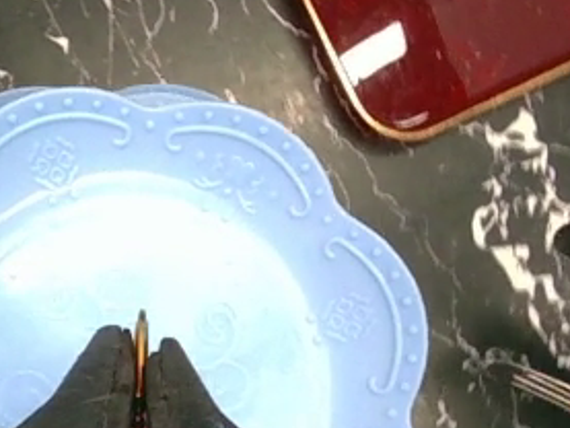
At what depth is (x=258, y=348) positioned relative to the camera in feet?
0.755

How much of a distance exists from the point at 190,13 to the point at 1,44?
9.6 cm

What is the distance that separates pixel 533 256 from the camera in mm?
478

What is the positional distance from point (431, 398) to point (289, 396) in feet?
0.800

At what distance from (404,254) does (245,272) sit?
9.53 inches

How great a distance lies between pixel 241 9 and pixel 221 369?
0.892ft

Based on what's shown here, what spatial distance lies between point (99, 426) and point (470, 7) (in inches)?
16.51

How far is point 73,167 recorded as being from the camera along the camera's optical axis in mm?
218

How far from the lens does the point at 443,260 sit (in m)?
0.468

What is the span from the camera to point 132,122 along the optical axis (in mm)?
224

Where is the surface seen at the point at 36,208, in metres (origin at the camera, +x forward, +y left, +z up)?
(0.215, 0.062, 0.001)

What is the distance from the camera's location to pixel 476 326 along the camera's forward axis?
1.536ft

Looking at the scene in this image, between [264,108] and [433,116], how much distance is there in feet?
0.285

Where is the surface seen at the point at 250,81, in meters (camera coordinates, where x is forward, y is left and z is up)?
(0.454, 0.019, 0.067)

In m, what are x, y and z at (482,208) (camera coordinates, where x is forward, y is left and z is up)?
(0.475, -0.098, 0.002)

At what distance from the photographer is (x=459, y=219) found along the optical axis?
1.547ft

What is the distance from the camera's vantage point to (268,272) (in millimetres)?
233

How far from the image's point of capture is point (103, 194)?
0.722 ft
